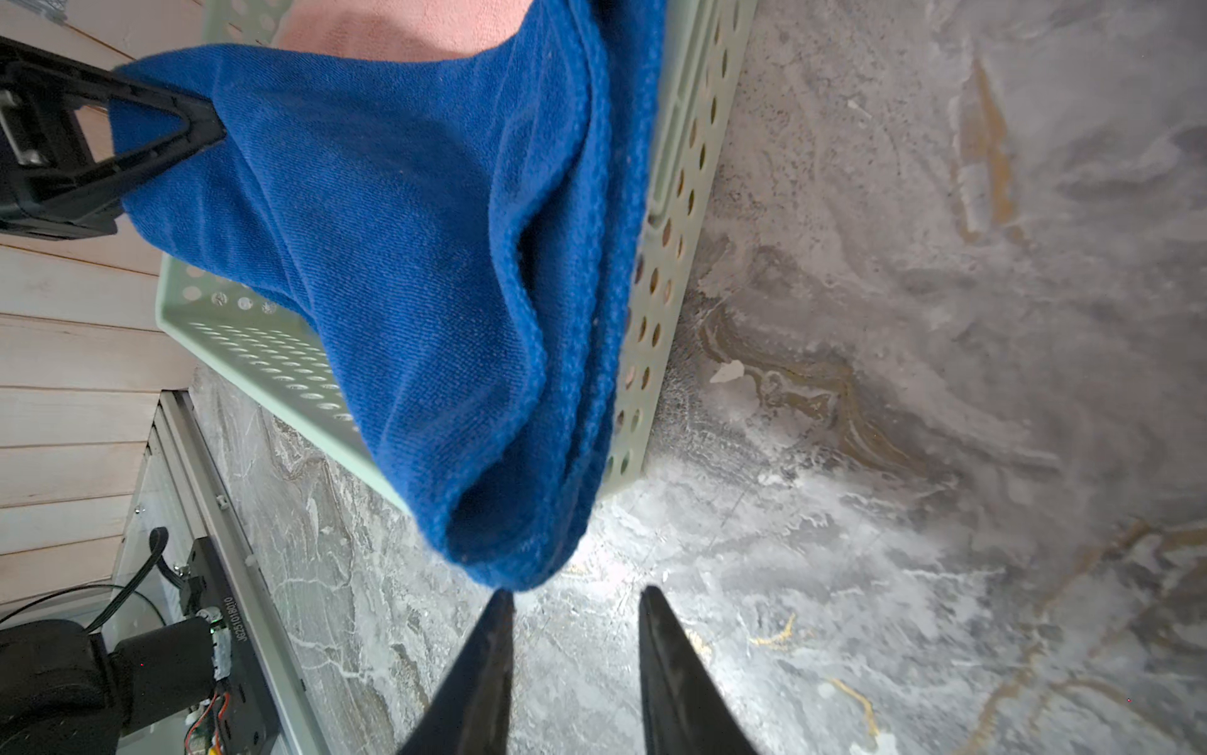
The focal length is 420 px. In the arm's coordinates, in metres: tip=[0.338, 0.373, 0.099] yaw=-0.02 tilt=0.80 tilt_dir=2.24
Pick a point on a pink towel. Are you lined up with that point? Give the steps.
Pink towel: pixel (371, 29)
Where the gripper would land if lowered vertically: (572, 611)
Error right in the picture ≈ -0.172 m
Error up in the picture ≈ 0.262 m
Picture right, in the arm's axes = (cos(yaw), sin(yaw)) = (cos(-0.02), sin(-0.02)) = (1.000, -0.020)
Picture up, in the arm's axes = (-sin(yaw), cos(yaw)) = (0.020, 1.000)
Move = error right * picture right + error up * picture up = -0.172 * (1.000, -0.020) + 0.262 * (0.020, 1.000) = (-0.167, 0.265) m
New position = tip + move = (0.338, 0.373) + (-0.167, 0.265) = (0.171, 0.638) m
Length of the move = sqrt((-0.167)^2 + 0.265^2) = 0.313 m
Lined up (within 0.02 m)? 0.313 >= 0.02, so no
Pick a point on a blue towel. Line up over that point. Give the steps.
Blue towel: pixel (421, 200)
Where the gripper would land if lowered vertically: (572, 611)
Error right in the picture ≈ -0.060 m
Error up in the picture ≈ 0.109 m
Picture right, in the arm's axes = (cos(yaw), sin(yaw)) = (cos(-0.02), sin(-0.02)) = (1.000, -0.020)
Picture up, in the arm's axes = (-sin(yaw), cos(yaw)) = (0.020, 1.000)
Move = error right * picture right + error up * picture up = -0.060 * (1.000, -0.020) + 0.109 * (0.020, 1.000) = (-0.058, 0.110) m
New position = tip + move = (0.338, 0.373) + (-0.058, 0.110) = (0.280, 0.483) m
Length of the move = sqrt((-0.058)^2 + 0.110^2) = 0.124 m
Lined up before moving (within 0.02 m)? 0.124 >= 0.02, so no
